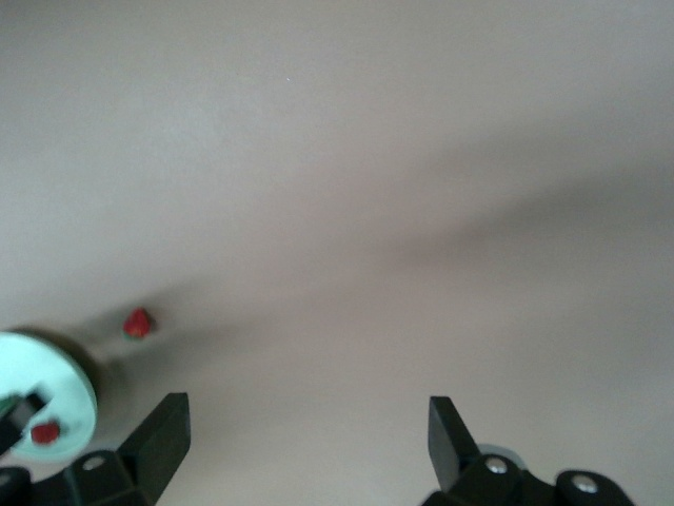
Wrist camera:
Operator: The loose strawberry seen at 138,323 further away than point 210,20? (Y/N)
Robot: Y
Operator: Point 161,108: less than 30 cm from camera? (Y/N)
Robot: N
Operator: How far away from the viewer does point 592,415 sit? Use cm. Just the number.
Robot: 49.4
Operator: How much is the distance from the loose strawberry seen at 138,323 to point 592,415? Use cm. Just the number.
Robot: 56.8
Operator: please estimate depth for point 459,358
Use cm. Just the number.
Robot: 48.6
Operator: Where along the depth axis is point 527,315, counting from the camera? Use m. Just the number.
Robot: 0.460
